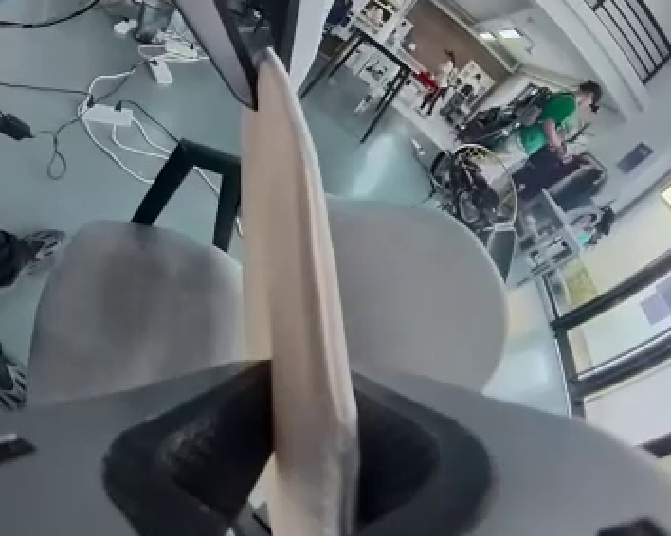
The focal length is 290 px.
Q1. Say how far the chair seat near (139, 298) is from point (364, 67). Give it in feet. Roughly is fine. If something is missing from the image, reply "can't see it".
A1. 15

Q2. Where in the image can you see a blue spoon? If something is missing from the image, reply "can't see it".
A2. can't see it

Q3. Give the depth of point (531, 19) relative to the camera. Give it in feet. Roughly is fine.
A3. 10

